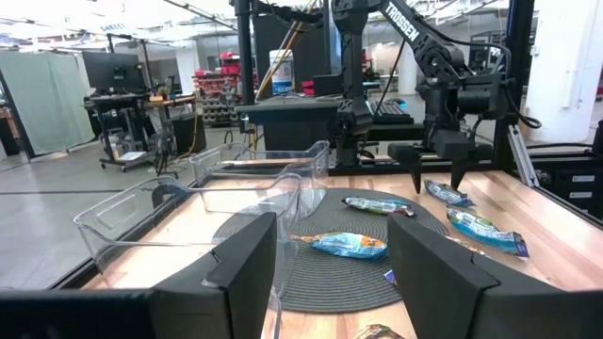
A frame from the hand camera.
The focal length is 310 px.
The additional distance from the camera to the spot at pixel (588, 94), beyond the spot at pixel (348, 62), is 1.980 m.
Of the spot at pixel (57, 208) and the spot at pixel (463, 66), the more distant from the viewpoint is the spot at pixel (57, 208).
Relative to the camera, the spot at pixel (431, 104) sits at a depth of 0.530 m.
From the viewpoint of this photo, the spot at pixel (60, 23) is 4.246 m away.
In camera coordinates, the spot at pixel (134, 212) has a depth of 0.536 m.
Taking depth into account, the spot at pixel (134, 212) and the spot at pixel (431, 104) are 0.556 m apart.
